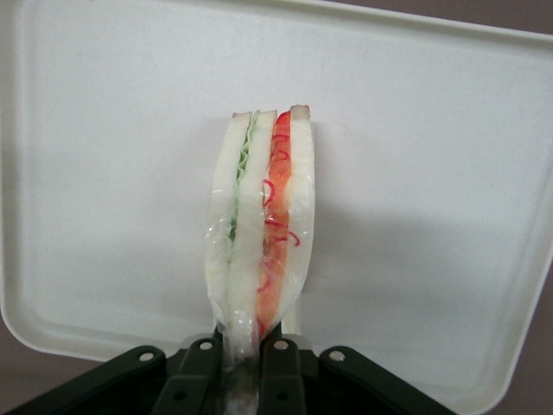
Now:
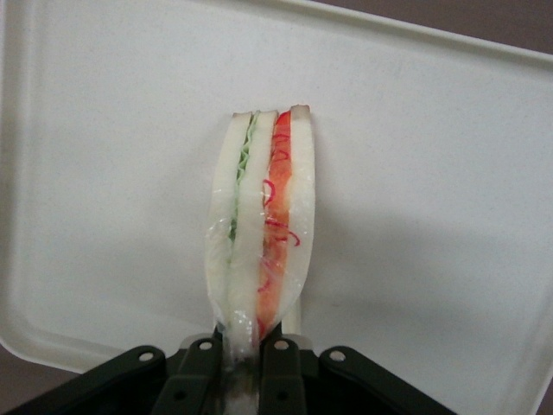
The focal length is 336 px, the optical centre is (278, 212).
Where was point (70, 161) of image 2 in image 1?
[67, 160]
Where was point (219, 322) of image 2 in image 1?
on the gripper
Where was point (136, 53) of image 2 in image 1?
[122, 54]
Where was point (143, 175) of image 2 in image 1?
[136, 168]
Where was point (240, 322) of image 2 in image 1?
moved
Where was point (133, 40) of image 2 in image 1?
[118, 42]
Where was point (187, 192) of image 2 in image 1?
[179, 181]
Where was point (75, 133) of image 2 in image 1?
[70, 134]
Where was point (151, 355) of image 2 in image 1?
on the gripper
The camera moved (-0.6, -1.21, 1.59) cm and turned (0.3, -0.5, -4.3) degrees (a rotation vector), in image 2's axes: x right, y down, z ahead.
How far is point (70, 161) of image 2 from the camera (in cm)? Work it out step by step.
Match in image 1: (67, 160)
Lens distortion: small
With the camera's turn undone = (67, 160) rotated by (-0.3, 0.5, 4.3) degrees = (76, 147)
Disparity in y = 147 - 161 = -14 px
Pixels from centre = 147 - 212 = -65 px
Depth = (focal length * move down - pixels from centre * move ahead) / disparity = (336 * (-1.21) - (-65) * 1.59) / (-14) = (-406.56 - (-103.35)) / (-14) = -303.21 / (-14) = 21.7 cm
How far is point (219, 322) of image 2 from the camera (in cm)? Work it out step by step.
Match in image 1: it moves with the camera, so can't triangulate
Estimated depth ~ 12.6 cm
